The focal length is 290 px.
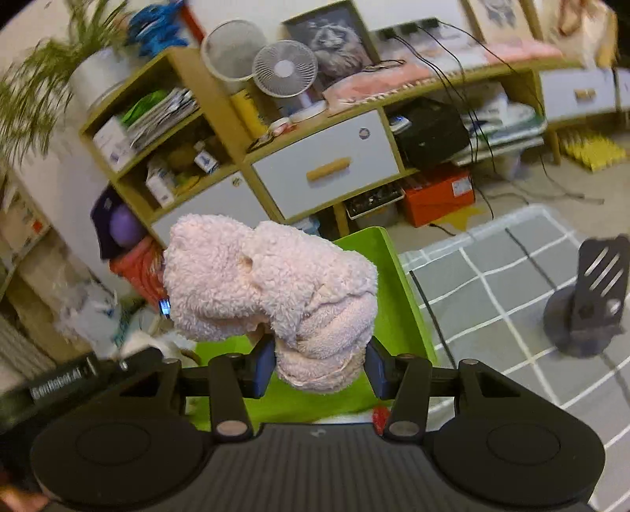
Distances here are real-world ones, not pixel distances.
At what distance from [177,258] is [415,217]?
2.807 feet

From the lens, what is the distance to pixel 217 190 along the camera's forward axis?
0.788 m

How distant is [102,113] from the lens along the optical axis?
59.1cm

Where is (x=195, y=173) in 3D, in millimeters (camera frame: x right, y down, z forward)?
(-391, -322, 846)

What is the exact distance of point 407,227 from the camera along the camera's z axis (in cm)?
92.1

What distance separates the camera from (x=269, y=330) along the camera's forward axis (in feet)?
0.397

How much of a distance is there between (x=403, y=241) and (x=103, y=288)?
1.447m

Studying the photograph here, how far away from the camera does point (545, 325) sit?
22.1 cm

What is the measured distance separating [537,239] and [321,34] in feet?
2.937

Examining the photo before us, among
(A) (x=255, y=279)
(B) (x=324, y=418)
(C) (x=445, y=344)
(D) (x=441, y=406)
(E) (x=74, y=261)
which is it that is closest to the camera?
(A) (x=255, y=279)

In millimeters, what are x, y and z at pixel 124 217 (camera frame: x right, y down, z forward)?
(-690, -200, 874)

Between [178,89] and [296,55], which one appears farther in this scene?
[296,55]

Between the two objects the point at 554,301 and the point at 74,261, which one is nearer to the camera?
the point at 554,301

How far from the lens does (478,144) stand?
27.39 inches

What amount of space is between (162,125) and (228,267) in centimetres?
74.8

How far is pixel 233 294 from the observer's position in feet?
0.370

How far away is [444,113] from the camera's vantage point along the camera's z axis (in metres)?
0.645

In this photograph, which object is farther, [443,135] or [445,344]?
[443,135]

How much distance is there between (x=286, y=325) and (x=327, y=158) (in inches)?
28.37

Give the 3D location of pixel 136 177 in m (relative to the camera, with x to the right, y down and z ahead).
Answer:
(-0.600, -0.322, 0.803)

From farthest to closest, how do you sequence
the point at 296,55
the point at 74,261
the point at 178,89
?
the point at 74,261
the point at 296,55
the point at 178,89

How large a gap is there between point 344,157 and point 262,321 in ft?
2.356

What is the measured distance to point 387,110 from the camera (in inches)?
29.20
